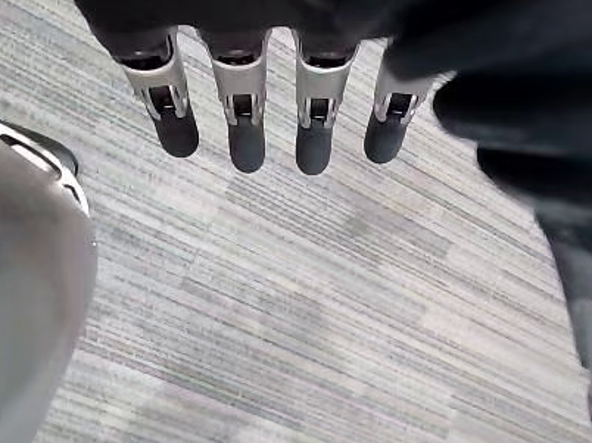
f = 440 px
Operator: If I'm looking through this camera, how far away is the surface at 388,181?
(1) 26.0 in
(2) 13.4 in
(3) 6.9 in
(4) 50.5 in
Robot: 1
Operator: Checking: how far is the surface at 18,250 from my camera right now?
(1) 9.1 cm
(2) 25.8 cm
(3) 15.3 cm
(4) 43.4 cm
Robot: 3
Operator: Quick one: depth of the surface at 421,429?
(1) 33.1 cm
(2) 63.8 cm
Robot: 2
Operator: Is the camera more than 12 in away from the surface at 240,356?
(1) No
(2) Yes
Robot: 2
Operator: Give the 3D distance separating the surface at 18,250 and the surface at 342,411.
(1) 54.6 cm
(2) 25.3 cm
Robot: 1
